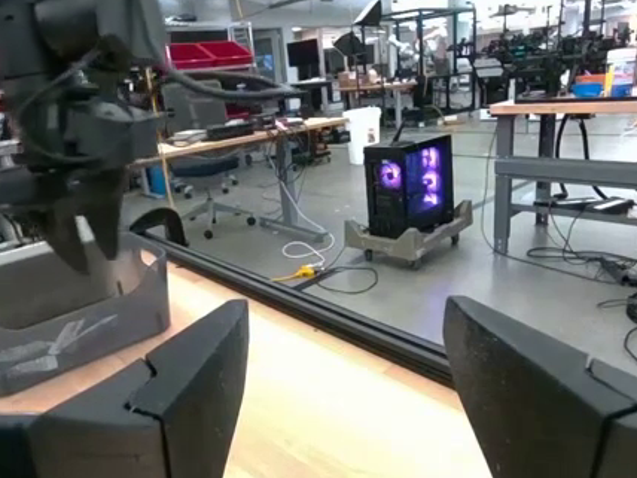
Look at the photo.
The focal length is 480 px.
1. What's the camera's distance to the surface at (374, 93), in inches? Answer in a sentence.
The depth is 184.1 inches.
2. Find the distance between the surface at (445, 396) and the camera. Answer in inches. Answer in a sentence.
I'd estimate 14.2 inches.
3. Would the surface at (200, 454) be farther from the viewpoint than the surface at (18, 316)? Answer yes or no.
no
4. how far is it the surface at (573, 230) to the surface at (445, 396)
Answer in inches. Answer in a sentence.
That's roughly 111.9 inches.
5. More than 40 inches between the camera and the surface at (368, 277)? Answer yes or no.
yes
